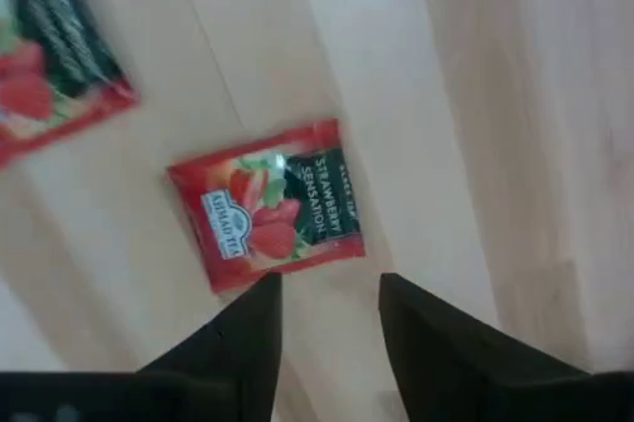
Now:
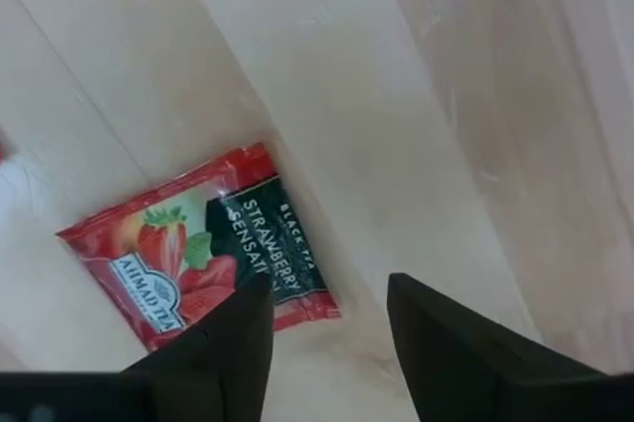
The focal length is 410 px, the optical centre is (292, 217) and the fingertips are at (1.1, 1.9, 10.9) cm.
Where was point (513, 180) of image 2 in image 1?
[484, 170]
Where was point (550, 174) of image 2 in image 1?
[507, 167]
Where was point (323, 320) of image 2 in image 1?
[352, 258]
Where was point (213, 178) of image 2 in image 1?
[296, 140]
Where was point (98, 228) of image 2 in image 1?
[200, 168]
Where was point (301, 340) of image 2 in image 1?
[332, 275]
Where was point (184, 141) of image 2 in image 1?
[278, 110]
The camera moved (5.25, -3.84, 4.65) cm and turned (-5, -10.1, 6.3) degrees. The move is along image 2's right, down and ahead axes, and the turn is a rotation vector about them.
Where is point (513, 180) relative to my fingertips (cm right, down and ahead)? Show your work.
Match in image 1: (484, 170)
Lens distortion: small
With the camera's turn undone = (484, 170) rotated by (5, 10.1, -6.3) degrees = (576, 98)
Shift in y = 98 - 180 = -82 px
Pixels from centre = 98 - 217 = -119 px
Depth = (focal length * move down - pixels from centre * move ahead) / shift = (410 * (-3.84) - (-119) * 4.65) / (-82) = (-1574.4 - (-553.35)) / (-82) = -1021.05 / (-82) = 12.5 cm
Right of the camera = (x - centre x) * depth / focal length = (513 - 292) * 12.5 / 410 = 6.7 cm
Down from the camera = (y - centre y) * depth / focal length = (180 - 217) * 12.5 / 410 = -1.1 cm
Offset = (right, down, depth) - fingertips = (6.7, -1.1, 12.5) - (1.1, 1.9, 10.9) = (5.6, -3.0, 1.6) cm
Between the fingers? no
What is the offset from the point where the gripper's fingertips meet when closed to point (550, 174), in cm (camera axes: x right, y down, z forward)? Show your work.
Match in image 1: (507, 167)
Lens distortion: small
With the camera's turn undone = (507, 167) rotated by (5, 10.1, -6.3) degrees = (605, 91)
Shift in y = 91 - 174 = -83 px
Pixels from centre = 91 - 217 = -126 px
Depth = (focal length * move down - pixels from centre * move ahead) / shift = (410 * (-3.84) - (-126) * 4.65) / (-83) = (-1574.4 - (-585.9)) / (-83) = -988.5 / (-83) = 11.9 cm
Right of the camera = (x - centre x) * depth / focal length = (550 - 292) * 11.9 / 410 = 7.5 cm
Down from the camera = (y - centre y) * depth / focal length = (174 - 217) * 11.9 / 410 = -1.2 cm
Offset = (right, down, depth) - fingertips = (7.5, -1.2, 11.9) - (1.1, 1.9, 10.9) = (6.4, -3.1, 1.0) cm
Between the fingers? no
